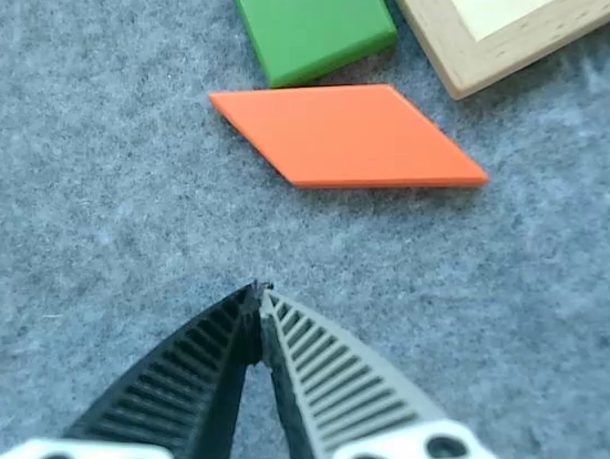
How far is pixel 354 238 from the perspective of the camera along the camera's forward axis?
0.134 m

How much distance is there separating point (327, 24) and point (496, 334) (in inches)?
3.47

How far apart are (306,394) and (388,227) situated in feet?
0.184

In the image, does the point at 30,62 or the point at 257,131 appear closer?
the point at 257,131

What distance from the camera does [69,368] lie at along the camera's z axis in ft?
0.473

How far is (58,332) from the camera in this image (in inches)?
5.73

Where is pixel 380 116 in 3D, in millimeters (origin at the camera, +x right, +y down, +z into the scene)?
(18, -28, 124)

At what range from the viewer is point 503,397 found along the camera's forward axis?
125 mm

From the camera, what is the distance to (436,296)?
0.129 metres

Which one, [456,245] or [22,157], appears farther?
[22,157]

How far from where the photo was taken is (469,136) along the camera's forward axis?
0.428 feet

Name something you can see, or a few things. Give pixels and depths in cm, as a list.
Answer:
- green square (311, 13): 12.8 cm
- orange parallelogram (350, 134): 12.5 cm

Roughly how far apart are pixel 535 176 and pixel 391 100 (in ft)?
0.134

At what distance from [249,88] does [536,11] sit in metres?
0.076

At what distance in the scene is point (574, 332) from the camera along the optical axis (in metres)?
0.123

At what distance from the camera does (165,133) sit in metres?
0.144

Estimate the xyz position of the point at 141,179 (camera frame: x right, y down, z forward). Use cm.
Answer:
(-4.8, -1.5, 14.5)
